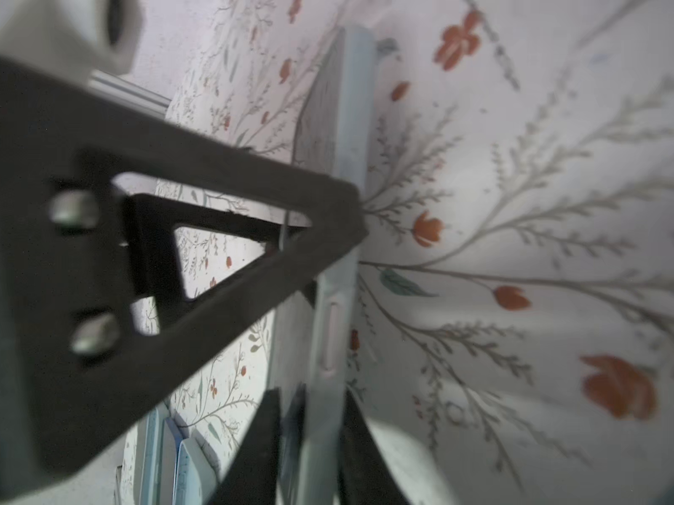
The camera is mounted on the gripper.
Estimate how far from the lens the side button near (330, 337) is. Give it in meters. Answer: 0.078 m.
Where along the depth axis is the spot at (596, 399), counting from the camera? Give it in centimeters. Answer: 6.9 cm.
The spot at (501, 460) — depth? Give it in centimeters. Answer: 8.0 cm.
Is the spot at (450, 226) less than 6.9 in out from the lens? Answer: Yes.
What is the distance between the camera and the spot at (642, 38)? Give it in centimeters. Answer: 6.9 cm.
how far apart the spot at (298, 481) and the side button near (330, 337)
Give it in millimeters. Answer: 36 mm.
